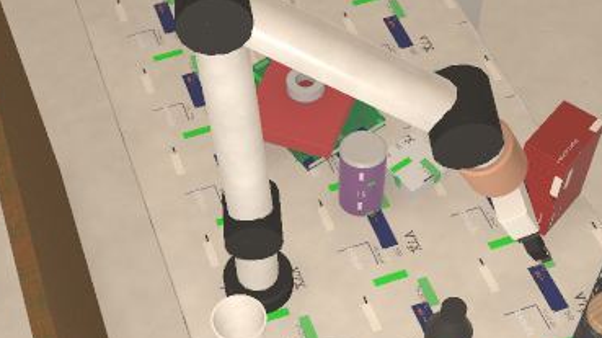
the cup at 240,325 distance from the point at 146,297 (metres)	0.92
the cup at 240,325 camera depth (metres)	1.31
the point at 380,167 depth value (metres)	1.39
the point at 286,85 depth (from camera) (metres)	1.57
distance from camera to the point at 389,286 (metres)	1.39
the point at 358,201 depth (from camera) (metres)	1.43
depth at the point at 113,154 (metres)	2.44
